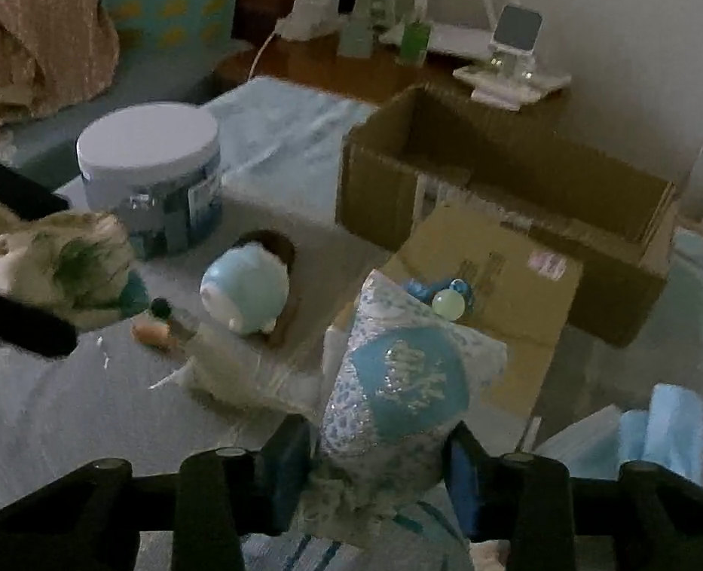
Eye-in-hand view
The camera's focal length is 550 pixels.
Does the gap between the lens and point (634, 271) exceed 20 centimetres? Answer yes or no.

yes

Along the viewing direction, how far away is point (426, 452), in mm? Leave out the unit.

129

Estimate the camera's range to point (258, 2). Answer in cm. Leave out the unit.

90.5

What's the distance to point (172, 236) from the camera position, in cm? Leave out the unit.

35.4

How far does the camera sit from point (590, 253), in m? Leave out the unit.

0.306

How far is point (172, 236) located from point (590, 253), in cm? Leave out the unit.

26.0

